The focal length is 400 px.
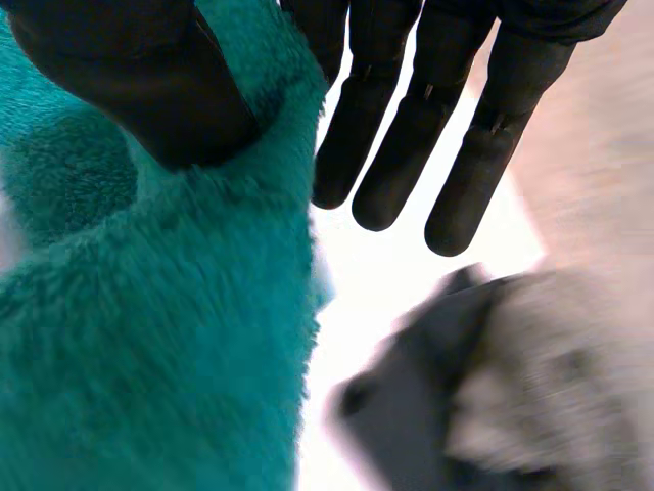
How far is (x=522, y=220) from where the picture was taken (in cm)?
59.3

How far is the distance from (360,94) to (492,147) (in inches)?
1.72

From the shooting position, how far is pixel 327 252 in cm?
30.9

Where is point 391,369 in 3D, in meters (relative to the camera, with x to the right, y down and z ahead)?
(0.045, 0.083, 0.262)

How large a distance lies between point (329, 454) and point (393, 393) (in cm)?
5.4

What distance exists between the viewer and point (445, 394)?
0.262 meters

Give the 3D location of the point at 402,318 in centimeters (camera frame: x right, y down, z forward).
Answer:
(6.8, 6.6, 35.0)

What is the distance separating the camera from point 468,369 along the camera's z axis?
264mm

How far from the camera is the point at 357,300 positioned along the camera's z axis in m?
0.315

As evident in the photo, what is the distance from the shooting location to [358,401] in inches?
9.74

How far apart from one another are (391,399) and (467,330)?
72 millimetres

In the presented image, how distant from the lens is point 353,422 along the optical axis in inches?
9.41

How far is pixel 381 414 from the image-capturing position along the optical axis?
0.246 m

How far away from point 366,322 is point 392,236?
106 mm

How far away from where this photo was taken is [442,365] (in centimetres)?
26.9

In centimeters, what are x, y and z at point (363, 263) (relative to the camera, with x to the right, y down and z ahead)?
(3.3, 1.8, 33.8)

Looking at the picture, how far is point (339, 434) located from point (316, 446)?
0.052ft
